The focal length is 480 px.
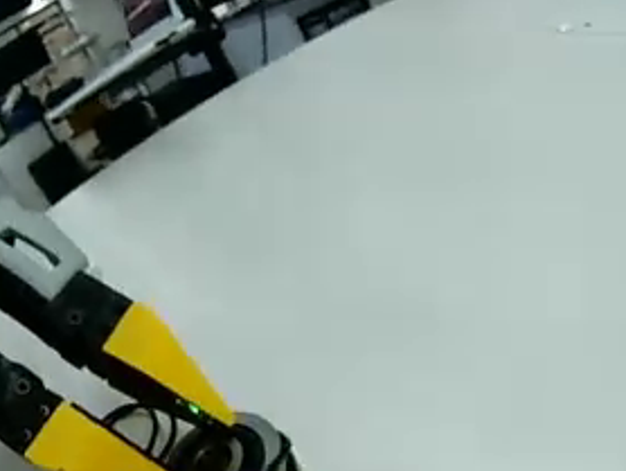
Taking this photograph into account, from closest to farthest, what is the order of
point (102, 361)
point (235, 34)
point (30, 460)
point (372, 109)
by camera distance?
point (30, 460) → point (102, 361) → point (372, 109) → point (235, 34)

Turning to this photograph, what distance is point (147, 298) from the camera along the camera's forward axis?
0.870 feet

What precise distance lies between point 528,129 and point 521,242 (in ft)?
0.356

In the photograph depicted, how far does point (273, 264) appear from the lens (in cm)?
24.8

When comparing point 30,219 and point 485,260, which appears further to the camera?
point 485,260

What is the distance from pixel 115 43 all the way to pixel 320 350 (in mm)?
4737

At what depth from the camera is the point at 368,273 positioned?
0.705 feet

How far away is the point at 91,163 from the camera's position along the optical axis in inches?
135.47

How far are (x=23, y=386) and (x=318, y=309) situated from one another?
0.414 feet

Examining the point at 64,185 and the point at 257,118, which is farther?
the point at 64,185

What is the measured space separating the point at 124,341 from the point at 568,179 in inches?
8.34

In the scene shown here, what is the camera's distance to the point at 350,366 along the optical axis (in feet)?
0.571

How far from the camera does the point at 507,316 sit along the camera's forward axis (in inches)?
6.48

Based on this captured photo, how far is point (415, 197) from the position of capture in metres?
0.253

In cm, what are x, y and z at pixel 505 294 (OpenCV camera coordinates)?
(7.5, 2.2, 17.4)

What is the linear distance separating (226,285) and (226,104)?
1.312 ft

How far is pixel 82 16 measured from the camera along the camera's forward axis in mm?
3964

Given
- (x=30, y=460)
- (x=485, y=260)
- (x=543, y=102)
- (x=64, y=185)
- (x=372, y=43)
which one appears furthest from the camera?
(x=64, y=185)

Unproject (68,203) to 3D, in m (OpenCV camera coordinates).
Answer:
(-0.289, -0.038, 0.512)

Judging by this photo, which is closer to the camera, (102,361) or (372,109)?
(102,361)

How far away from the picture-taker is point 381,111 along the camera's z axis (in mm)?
373

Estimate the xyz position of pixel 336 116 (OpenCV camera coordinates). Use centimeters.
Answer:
(2.1, -10.2, 40.1)

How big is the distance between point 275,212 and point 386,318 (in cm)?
12.8
